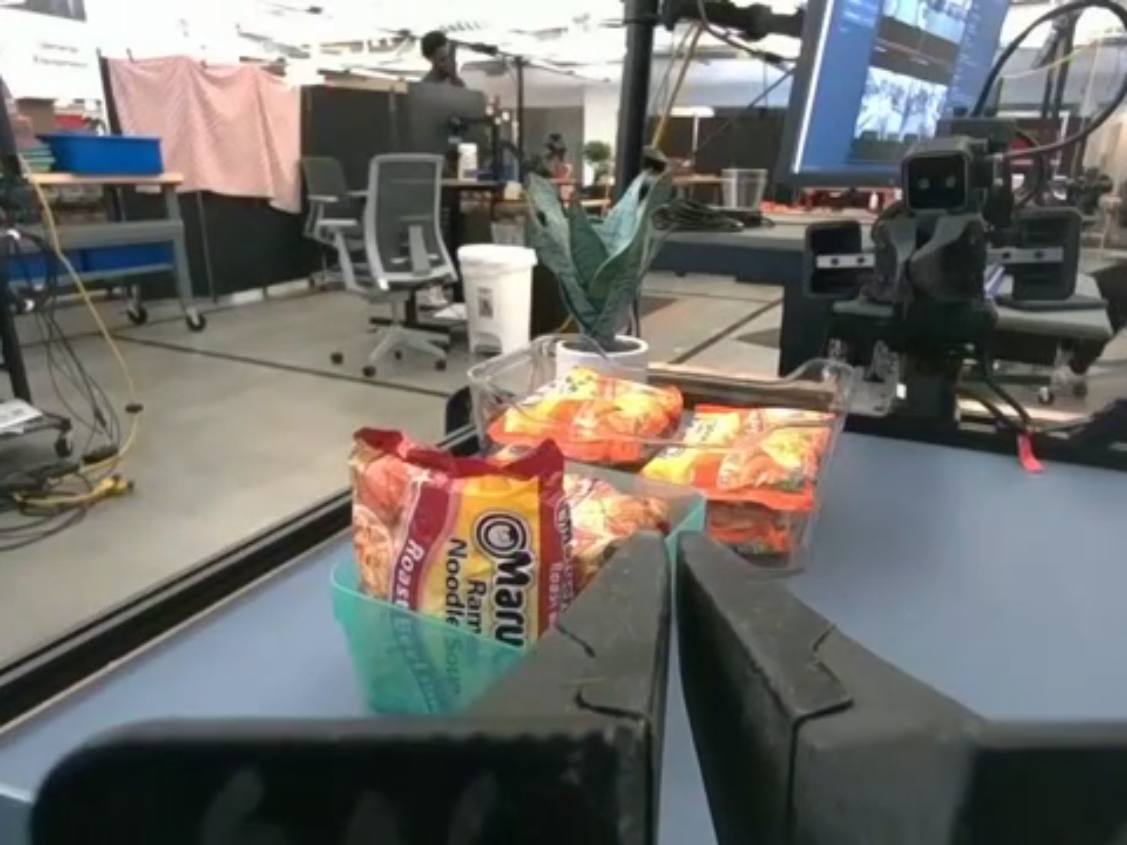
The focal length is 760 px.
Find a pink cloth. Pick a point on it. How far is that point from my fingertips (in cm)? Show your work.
Where the fingertips would meet: pixel (673, 562), depth ≈ 11.0 cm
Pink cloth: pixel (217, 109), depth ≈ 512.1 cm
Ahead = object depth - fingertip depth = 512.1 - 11.0 = 501.1 cm
Right of the fingertips ≈ -263.0 cm
Down from the fingertips ≈ -219.5 cm
Total distance = √(ahead² + right² + down²) = √(501.1² + (-263.0)² + (-219.5)²) = 607.0 cm
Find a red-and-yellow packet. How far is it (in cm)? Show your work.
Location: (459, 517)
Edge pixels: (456, 624), (470, 458)
Span in pixels = √((470 - 456)² + (624 - 458)²) = 167 px
Real span ≈ 6.9 cm
Depth = focal length · real span / span in pixels = 760 · 6.9 / 167 = 31.4 cm
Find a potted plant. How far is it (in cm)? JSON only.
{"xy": [592, 249], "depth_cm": 71.3}
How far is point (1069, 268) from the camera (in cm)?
52.0
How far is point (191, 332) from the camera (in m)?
4.791
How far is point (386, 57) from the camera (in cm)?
532.1
